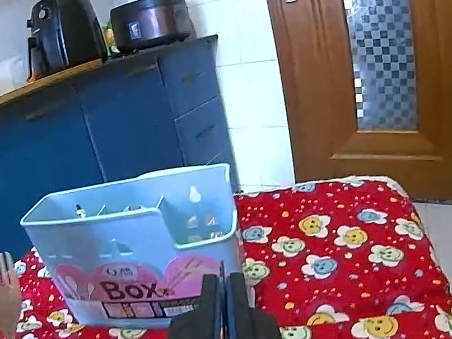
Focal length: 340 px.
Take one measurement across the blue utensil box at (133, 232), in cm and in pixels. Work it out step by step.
True span ≈ 14.3 cm
Edges: (122, 180), (154, 328)
Apparent span = √((154 − 122)² + (328 − 180)²) = 151 px
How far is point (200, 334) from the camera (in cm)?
8.8
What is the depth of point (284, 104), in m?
1.385
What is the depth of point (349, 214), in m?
0.407
